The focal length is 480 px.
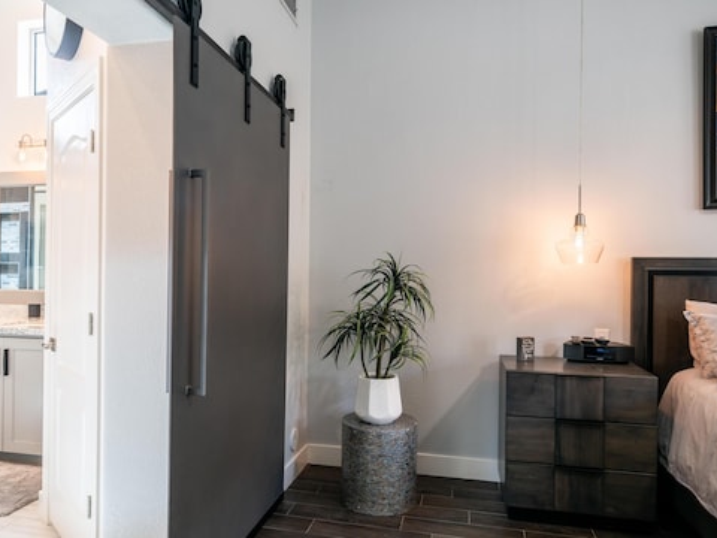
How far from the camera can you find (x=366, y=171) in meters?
3.21

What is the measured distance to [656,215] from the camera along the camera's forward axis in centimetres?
290

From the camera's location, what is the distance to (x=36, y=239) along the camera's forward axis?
363cm

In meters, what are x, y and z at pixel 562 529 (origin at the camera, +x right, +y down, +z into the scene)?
(1.02, 1.30, 2.42)

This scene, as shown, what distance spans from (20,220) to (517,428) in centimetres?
383

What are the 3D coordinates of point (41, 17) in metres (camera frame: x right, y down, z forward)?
(-2.51, -1.99, 3.74)

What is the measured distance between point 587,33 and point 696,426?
90.1 inches

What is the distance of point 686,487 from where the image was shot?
2.26 metres

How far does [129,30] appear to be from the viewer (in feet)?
5.33

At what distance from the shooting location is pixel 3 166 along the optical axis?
372cm

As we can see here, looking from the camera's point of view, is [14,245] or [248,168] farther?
[14,245]

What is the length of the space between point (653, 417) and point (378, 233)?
1817mm

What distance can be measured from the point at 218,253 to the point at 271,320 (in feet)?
2.26

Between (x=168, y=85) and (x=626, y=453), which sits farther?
(x=626, y=453)

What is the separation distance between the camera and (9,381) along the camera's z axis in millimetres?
3171

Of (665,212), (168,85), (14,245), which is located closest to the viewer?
(168,85)

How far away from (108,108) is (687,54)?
3154 millimetres

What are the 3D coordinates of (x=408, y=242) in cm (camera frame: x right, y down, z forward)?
(33, -17, 316)

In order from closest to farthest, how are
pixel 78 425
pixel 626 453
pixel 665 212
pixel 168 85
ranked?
1. pixel 168 85
2. pixel 78 425
3. pixel 626 453
4. pixel 665 212

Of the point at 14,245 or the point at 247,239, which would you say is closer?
the point at 247,239

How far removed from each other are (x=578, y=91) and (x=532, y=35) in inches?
18.2

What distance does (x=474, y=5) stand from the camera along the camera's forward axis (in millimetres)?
3080

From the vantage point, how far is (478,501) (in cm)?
273
